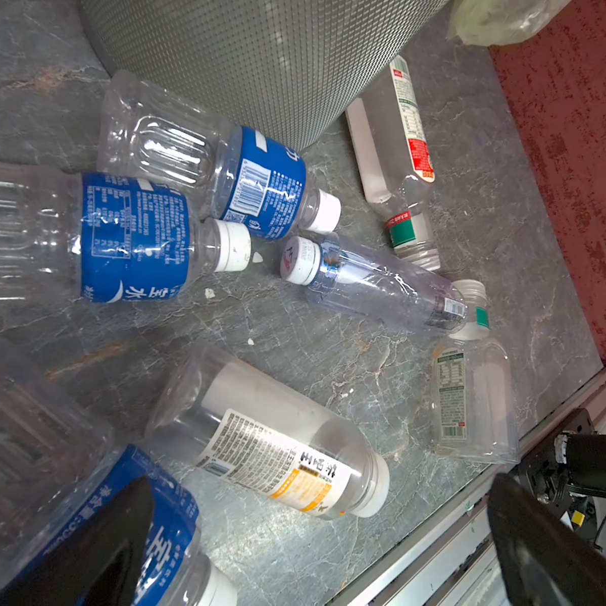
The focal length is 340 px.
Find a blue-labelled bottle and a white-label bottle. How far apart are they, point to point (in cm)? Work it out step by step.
Blue-labelled bottle: pixel (170, 142), depth: about 18.9 cm
White-label bottle: pixel (231, 421), depth: about 17.2 cm
Difference across the image: about 14.5 cm
Depth difference = 18.9 - 17.2 = 1.7 cm
Distance = sqrt(difference across the image^2 + depth difference^2) = sqrt(14.5^2 + 1.7^2) = 14.6 cm
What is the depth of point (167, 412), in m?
0.17
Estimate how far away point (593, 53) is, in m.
0.59
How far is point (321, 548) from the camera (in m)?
0.24
